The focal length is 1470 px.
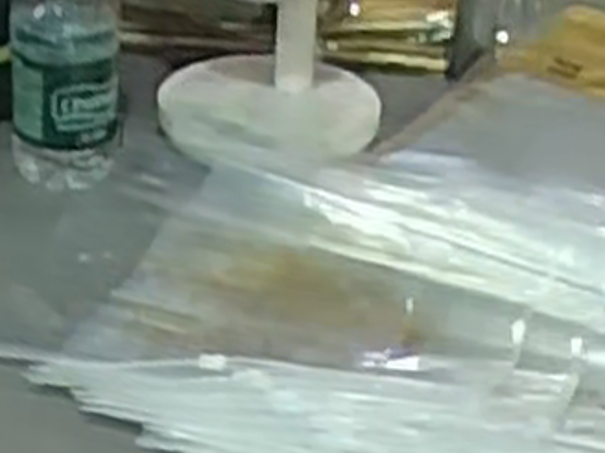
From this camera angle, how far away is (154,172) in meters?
0.809

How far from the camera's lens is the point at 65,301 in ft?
2.353

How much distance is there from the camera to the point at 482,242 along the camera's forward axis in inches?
29.67

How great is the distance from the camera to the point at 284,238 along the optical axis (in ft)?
2.527

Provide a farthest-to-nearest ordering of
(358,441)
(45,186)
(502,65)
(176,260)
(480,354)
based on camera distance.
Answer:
(502,65)
(45,186)
(176,260)
(480,354)
(358,441)

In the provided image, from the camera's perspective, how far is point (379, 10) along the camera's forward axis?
3.353 feet

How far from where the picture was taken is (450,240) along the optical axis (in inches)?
29.66

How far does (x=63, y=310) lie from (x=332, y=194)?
6.20 inches

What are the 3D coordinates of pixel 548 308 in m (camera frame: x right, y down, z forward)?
(0.119, 0.040, 0.710)

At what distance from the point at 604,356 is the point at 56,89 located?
1.069 ft

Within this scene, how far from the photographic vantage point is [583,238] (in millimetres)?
746

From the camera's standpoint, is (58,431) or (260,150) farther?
(260,150)

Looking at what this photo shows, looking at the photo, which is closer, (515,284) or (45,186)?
(515,284)

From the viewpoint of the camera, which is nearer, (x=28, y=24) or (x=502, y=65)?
(x=28, y=24)

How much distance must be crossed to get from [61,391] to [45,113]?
0.211 metres

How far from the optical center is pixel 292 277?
71.7 centimetres

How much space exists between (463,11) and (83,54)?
302mm

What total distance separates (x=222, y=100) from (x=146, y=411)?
283 millimetres

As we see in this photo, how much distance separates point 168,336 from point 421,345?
11.7 centimetres

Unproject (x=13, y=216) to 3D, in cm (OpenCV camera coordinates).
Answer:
(-16.3, -0.6, 83.3)

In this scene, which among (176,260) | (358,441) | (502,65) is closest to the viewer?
(358,441)

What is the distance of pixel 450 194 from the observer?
77.3 centimetres

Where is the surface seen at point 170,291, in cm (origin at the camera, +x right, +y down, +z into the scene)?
(-6.4, 3.2, 71.8)
